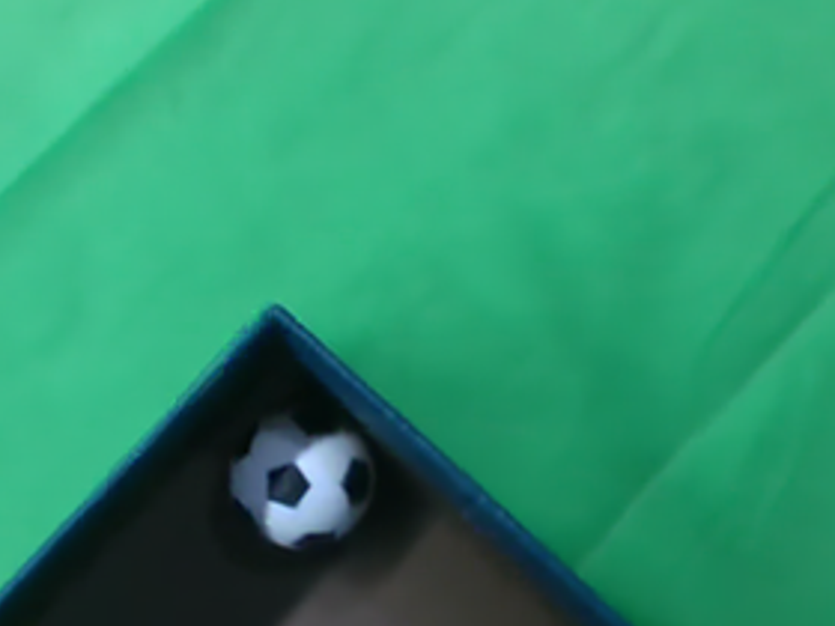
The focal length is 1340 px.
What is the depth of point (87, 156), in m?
0.365
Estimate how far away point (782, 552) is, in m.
0.352
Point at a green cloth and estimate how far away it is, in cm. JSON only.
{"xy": [726, 141], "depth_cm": 37.0}
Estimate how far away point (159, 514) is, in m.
0.345
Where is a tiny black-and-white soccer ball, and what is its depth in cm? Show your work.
Pixel: (302, 472)
Edges: (231, 468), (367, 501)
Apparent span = sqrt((367 - 231)**2 + (501 - 468)**2) = 140 px
Real span ~ 3.3 cm
Distance = focal length * real span / apparent span = 1340 * 3.3 / 140 = 31.6 cm
